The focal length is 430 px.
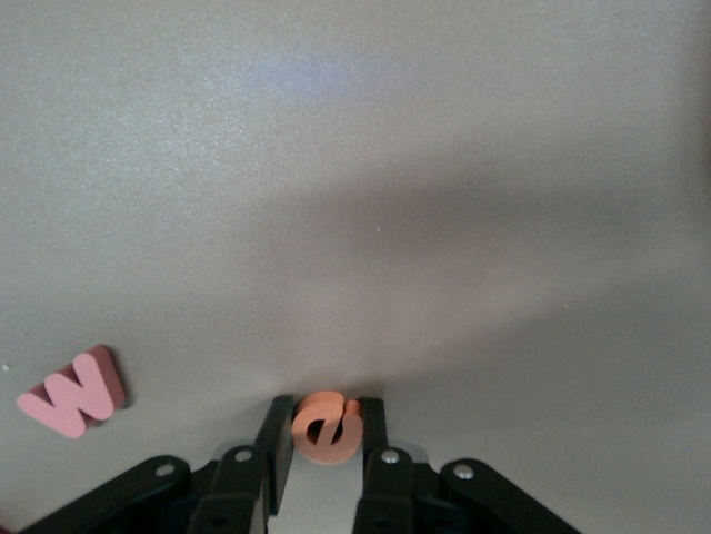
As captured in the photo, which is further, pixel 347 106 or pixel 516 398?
pixel 516 398

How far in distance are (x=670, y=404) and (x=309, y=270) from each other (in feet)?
0.450

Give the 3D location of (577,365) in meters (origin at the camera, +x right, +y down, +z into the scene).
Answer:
(0.077, 0.034, 0.150)

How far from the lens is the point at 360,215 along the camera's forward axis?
141 millimetres

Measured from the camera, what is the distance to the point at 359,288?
147 mm

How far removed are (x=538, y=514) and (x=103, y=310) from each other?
0.148 metres

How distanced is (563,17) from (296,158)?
0.090m

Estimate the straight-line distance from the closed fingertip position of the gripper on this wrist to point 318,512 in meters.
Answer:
0.037

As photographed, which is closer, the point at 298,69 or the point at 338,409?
the point at 298,69

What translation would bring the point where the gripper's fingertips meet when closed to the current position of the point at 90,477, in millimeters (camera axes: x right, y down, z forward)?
(-95, 23, 4)

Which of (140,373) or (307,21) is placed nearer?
(307,21)

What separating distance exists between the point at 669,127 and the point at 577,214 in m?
0.037

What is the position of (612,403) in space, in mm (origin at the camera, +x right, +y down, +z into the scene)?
(91, 48, 153)

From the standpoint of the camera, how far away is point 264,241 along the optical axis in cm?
14.4

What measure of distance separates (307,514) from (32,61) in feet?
0.606

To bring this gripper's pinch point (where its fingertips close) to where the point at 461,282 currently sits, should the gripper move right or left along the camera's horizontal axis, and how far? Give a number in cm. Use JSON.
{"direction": "right", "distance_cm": 4.6}

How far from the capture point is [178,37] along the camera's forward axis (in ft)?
0.428

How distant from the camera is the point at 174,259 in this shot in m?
0.146

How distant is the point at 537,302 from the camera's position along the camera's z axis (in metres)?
0.145

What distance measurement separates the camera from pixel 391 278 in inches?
5.72

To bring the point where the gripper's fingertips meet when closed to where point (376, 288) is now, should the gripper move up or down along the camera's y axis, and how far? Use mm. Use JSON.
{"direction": "up", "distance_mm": 53}

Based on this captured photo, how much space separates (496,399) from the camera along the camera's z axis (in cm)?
15.4

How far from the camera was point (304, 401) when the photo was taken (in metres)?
0.156

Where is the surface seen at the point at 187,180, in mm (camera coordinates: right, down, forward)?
(-56, -29, 140)

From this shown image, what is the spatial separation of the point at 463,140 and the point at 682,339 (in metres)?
0.103
